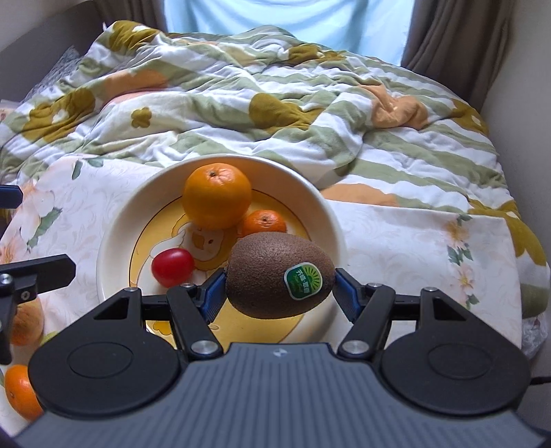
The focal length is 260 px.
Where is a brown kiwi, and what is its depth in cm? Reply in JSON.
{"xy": [276, 279], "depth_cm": 11.5}
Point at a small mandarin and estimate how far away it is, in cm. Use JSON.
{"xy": [264, 222], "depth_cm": 19.1}
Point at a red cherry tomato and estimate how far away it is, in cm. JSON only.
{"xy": [173, 267], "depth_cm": 17.9}
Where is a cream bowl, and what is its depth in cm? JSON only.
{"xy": [114, 227], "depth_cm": 18.6}
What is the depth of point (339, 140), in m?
0.501
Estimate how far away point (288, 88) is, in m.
0.704
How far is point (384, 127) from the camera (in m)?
0.617
